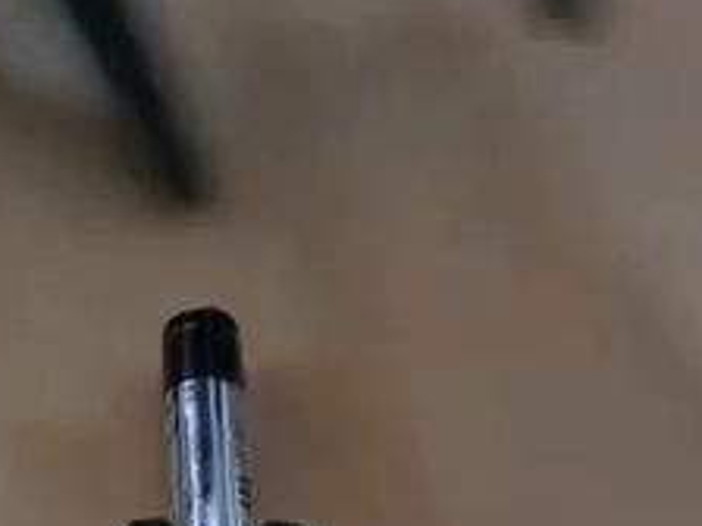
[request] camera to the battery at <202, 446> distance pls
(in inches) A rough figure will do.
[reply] Roughly 4 inches.
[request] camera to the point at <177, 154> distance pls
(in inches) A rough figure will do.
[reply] Roughly 6 inches.
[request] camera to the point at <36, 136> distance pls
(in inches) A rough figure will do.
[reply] Roughly 6 inches.
